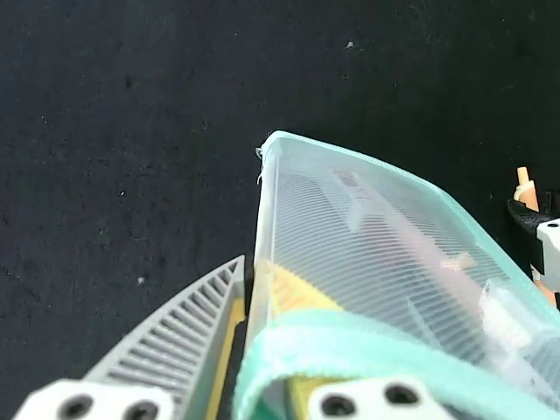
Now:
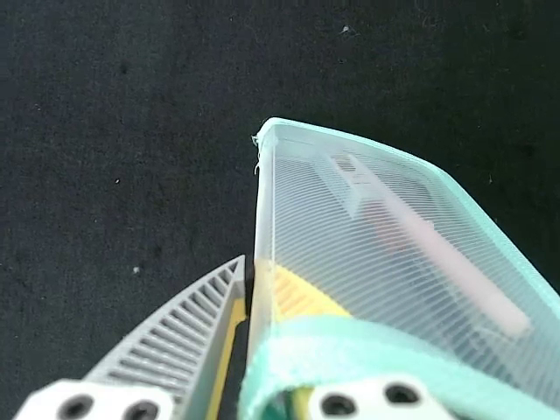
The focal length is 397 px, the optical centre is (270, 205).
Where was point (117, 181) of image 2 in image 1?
[122, 193]
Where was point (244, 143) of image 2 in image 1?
[248, 156]
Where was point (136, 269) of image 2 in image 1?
[140, 279]
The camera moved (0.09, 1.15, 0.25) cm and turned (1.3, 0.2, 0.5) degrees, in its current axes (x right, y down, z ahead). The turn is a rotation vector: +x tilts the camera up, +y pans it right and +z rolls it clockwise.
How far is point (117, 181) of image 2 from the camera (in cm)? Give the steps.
Match in image 1: (122, 193)
Lens distortion: small
With the camera's turn undone = (122, 193) rotated by (-1.3, -0.2, -0.5) degrees = (120, 203)
Parallax in y = 203 - 181 = 22 px
Pixels from centre = 203 - 205 = -2 px
Depth = (focal length * move down - pixels from centre * move ahead) / parallax = (397 * 1.15 - (-2) * 0.25) / 22 = (456.55 - (-0.5)) / 22 = 457.05 / 22 = 20.8 cm
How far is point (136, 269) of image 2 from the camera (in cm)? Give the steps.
Match in image 1: (140, 279)
Lens distortion: small
With the camera's turn undone = (140, 279) rotated by (-1.3, -0.2, -0.5) degrees = (139, 290)
Parallax in y = 290 - 269 = 21 px
Pixels from centre = 290 - 205 = 85 px
Depth = (focal length * move down - pixels from centre * move ahead) / parallax = (397 * 1.15 - 85 * 0.25) / 21 = (456.55 - 21.25) / 21 = 435.3 / 21 = 20.7 cm
